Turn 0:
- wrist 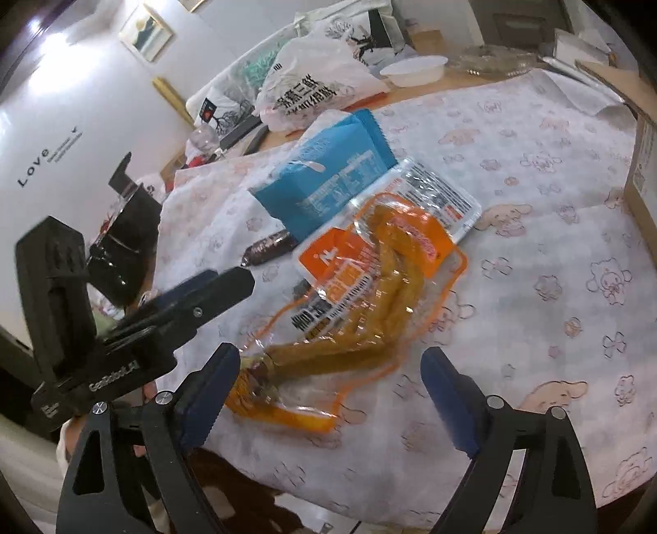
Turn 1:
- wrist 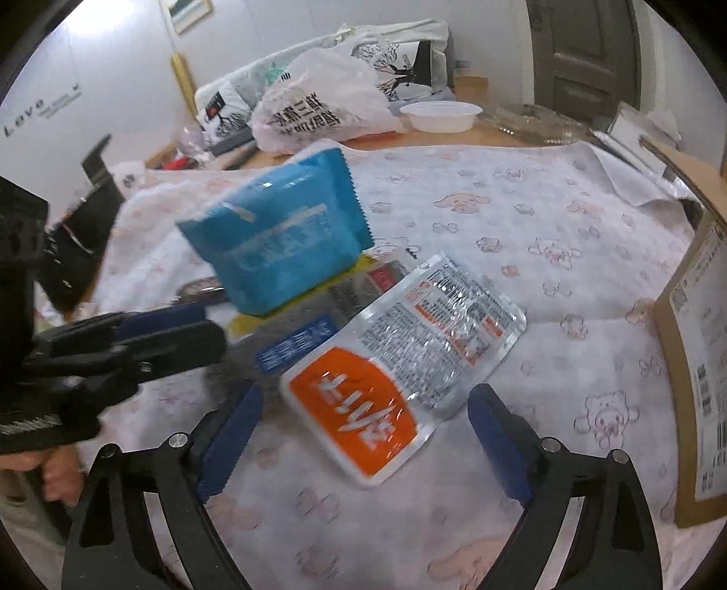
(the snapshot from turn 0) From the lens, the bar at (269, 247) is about 24 cm away.
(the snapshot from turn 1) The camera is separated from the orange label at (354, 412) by 12 cm.
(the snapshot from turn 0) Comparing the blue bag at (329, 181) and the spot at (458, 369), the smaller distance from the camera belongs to the spot at (458, 369).
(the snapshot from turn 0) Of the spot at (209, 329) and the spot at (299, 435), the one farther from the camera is the spot at (209, 329).
